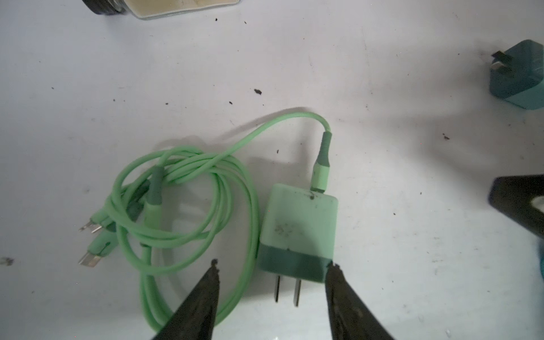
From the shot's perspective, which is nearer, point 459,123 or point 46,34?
point 46,34

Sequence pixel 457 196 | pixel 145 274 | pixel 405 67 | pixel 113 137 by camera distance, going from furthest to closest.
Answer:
pixel 405 67
pixel 457 196
pixel 113 137
pixel 145 274

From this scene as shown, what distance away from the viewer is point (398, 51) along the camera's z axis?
174 millimetres

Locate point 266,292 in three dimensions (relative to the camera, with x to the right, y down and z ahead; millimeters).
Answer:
(-3, 75, 121)

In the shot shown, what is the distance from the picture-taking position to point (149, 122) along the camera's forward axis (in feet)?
0.437

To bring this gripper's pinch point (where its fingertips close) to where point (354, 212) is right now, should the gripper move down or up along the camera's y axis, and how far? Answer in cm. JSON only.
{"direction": "up", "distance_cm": 1.9}

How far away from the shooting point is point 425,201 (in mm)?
146

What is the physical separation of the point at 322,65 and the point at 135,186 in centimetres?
15.9

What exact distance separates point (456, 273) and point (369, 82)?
15.0 centimetres

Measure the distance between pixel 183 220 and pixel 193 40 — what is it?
0.128 meters

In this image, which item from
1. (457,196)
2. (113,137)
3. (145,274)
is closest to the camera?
(145,274)

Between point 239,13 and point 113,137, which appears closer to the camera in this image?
point 113,137

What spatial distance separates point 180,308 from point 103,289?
3.10 inches

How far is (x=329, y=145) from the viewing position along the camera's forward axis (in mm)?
146

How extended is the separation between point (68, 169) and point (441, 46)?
0.317m

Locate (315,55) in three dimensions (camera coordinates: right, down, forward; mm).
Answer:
(38, -88, 162)

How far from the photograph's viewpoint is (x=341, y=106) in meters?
0.155

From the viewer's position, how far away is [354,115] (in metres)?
0.154

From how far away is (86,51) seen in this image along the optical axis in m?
0.138

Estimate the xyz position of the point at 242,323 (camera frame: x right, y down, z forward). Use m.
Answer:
(-0.017, 0.089, 0.116)

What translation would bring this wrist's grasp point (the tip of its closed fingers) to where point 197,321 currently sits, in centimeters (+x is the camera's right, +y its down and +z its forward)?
(-2.6, 0.1, -2.6)

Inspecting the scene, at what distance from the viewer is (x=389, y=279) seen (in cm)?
13.2

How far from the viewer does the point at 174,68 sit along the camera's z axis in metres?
0.143

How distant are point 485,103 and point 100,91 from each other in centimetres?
31.9

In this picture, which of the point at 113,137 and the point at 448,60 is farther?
the point at 448,60

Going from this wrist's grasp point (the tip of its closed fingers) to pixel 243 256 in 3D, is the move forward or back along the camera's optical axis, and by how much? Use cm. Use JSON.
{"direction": "forward", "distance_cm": 3.0}

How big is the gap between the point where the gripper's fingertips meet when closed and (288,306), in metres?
0.044
